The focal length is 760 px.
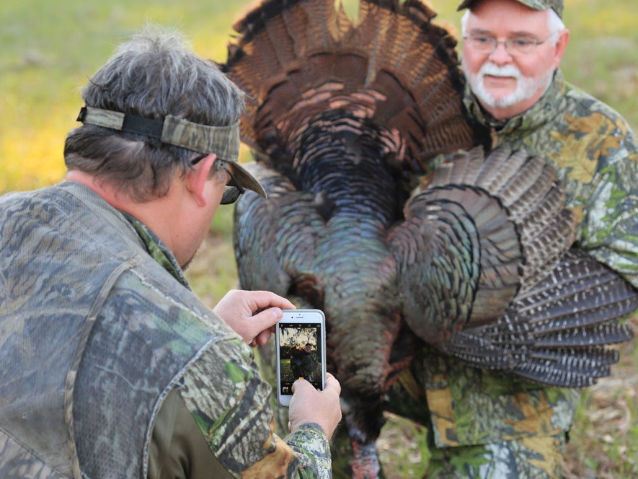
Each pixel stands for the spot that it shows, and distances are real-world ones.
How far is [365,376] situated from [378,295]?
30 centimetres

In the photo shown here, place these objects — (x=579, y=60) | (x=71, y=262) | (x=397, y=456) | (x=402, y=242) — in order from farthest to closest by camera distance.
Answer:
(x=579, y=60) → (x=397, y=456) → (x=402, y=242) → (x=71, y=262)

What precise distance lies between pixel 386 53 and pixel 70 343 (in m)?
2.00

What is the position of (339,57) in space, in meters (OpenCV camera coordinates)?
(0.08, -0.74, 3.09)

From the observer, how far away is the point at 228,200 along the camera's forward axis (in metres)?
2.04

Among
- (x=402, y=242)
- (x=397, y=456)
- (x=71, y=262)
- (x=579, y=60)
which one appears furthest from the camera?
(x=579, y=60)

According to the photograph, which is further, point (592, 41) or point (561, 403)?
point (592, 41)

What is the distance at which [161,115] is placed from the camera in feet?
5.41

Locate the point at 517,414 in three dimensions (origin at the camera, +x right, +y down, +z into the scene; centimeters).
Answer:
(81, 71, 311)

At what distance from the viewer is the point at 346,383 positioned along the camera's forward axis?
9.31 ft

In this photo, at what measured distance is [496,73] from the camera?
9.88 feet

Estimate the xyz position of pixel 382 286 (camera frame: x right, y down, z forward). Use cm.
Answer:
(24, 17, 283)

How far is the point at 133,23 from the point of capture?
11598 millimetres

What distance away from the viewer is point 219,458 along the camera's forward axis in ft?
4.94

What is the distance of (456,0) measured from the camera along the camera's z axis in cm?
1146

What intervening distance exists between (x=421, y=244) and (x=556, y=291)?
1.95 ft

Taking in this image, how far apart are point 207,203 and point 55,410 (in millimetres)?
571

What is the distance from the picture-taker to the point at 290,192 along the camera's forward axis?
3150mm

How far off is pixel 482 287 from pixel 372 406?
63 cm

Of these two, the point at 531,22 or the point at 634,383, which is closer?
the point at 531,22

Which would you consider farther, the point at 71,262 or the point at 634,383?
the point at 634,383

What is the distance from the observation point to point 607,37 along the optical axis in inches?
380

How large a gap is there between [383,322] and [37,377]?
158 centimetres
